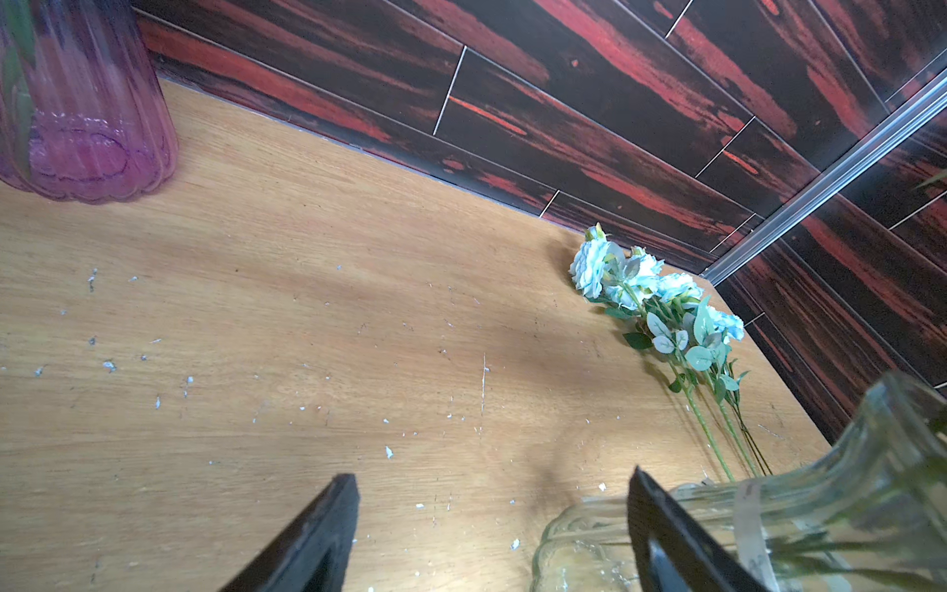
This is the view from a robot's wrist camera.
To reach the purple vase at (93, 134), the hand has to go left.
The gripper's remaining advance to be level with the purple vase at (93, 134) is 6.8 in.
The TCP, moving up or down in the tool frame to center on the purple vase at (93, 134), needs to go 3.2 in up.
